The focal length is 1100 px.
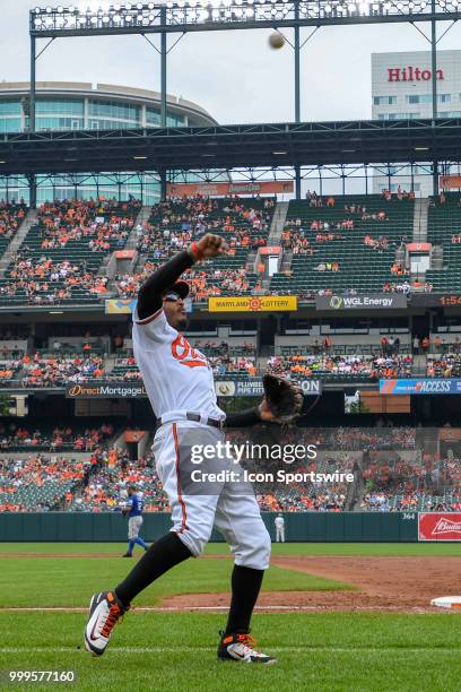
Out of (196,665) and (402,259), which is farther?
(402,259)

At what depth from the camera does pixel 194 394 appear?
648cm

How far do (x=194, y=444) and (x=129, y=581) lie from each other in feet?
2.82

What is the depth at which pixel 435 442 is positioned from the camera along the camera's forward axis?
1374 inches

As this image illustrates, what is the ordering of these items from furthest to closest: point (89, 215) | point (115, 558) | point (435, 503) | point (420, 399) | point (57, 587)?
point (89, 215)
point (420, 399)
point (435, 503)
point (115, 558)
point (57, 587)

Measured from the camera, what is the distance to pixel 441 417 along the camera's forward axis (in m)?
42.6

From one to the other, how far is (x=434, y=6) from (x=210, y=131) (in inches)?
434

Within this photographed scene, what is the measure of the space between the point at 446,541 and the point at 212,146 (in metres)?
20.3

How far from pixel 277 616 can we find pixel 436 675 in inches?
150

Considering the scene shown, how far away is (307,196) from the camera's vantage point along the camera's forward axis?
1984 inches

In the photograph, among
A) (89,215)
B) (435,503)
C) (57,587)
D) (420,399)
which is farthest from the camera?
(89,215)

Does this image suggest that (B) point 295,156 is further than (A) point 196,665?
Yes

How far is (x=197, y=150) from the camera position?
154 ft

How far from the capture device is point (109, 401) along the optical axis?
45000mm

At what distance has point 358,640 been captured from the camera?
23.7 feet

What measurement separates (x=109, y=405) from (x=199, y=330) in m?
4.87

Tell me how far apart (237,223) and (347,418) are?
11.0 meters

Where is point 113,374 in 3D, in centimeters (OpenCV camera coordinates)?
(-464, 114, 4347)

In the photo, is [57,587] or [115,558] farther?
[115,558]

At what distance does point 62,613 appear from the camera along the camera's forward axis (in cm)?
1030

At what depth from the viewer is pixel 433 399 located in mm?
42906

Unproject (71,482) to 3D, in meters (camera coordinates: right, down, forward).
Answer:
(-5.59, 4.80, 38.59)

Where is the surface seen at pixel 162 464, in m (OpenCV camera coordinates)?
(-0.40, 0.69, 6.37)
